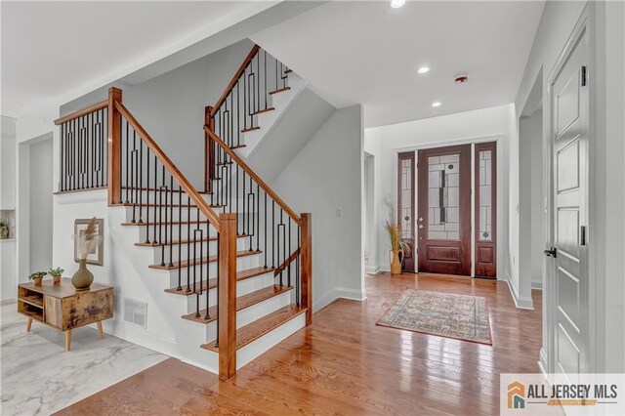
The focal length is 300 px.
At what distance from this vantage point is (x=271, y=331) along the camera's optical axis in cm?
269

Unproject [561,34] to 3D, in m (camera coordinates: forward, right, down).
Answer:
(1.82, 1.52, -1.06)

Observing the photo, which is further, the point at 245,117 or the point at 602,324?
the point at 245,117

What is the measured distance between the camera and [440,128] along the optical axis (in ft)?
18.7

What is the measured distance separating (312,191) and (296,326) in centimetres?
213

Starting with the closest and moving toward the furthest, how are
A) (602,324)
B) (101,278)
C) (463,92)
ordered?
(602,324) < (101,278) < (463,92)

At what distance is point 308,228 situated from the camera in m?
3.22

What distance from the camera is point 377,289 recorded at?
4742mm

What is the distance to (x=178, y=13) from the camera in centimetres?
235

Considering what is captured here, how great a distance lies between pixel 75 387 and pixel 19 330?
1771mm

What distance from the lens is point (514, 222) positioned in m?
4.30

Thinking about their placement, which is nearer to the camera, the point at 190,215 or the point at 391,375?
the point at 391,375

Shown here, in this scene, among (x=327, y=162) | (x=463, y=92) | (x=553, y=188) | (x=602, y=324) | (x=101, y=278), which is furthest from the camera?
(x=327, y=162)

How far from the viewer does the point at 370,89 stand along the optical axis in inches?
145

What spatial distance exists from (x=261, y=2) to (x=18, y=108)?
14.5 feet

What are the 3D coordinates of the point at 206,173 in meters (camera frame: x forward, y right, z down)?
(4.16, -1.48, -0.48)

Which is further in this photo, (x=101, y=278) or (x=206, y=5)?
(x=101, y=278)

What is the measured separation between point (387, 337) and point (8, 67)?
479 centimetres

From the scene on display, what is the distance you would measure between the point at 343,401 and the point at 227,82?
5061mm

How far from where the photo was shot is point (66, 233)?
3.55 m

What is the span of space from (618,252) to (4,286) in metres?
6.51

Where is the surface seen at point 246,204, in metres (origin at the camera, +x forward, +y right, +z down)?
(4.55, -1.00, -0.05)

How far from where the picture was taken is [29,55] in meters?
2.93
